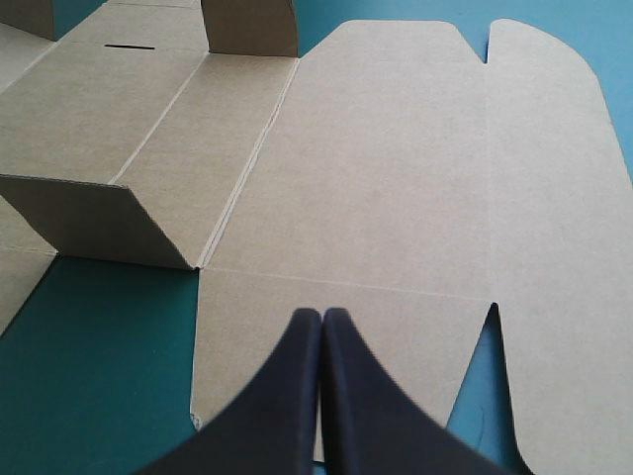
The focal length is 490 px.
- Is the camera closer to the surface at (599, 312) than to the surface at (508, 445)?
(A) Yes (B) No
- B
- Depth of the surface at (567, 49) from the viewer?
(A) 262 mm (B) 485 mm
- B
- The surface at (170, 42) closer than 200 mm to the lens?
(A) Yes (B) No
- B
- How far off is the surface at (587, 352) from whoever took this picture?
(A) 182 mm (B) 124 mm (C) 85 mm (D) 265 mm
- D
